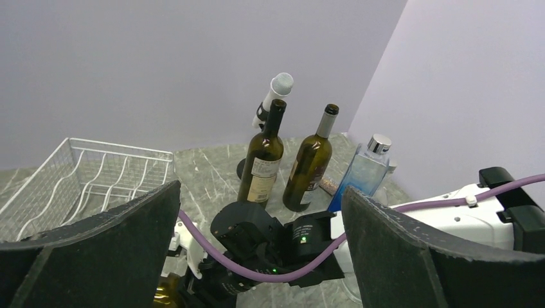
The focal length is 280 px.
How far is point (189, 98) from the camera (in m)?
0.723
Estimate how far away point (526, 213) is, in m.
0.258
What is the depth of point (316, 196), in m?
0.784
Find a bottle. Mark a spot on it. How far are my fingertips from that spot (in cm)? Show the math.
Where the fingertips would meet: pixel (260, 188), depth ~ 14.9 cm
Bottle: pixel (315, 152), depth ~ 61.2 cm
Ahead = object depth - fingertip depth = 61.2 - 14.9 = 46.3 cm
Right of the fingertips ~ 10.2 cm
Down from the fingertips ~ -2.5 cm
Distance = sqrt(ahead**2 + right**2 + down**2) = sqrt(46.3**2 + 10.2**2 + (-2.5)**2) = 47.5 cm
